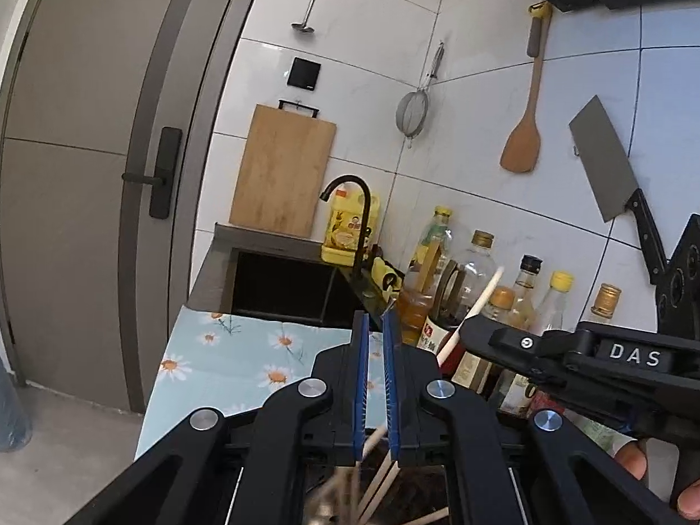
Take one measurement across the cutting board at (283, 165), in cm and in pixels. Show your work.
Real span ≈ 36.7 cm
Edges: (268, 230), (296, 113)
Span in the image = √((296 - 268)² + (230 - 113)²) = 120 px
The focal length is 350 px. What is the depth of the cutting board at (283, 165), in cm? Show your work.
Distance = focal length × real span / span in the image = 350 × 36.7 / 120 = 107.0 cm
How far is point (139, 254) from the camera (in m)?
0.948
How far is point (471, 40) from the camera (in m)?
0.814
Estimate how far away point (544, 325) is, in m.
0.434
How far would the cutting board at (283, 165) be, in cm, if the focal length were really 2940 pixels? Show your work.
Distance = focal length × real span / span in the image = 2940 × 36.7 / 120 = 899.2 cm
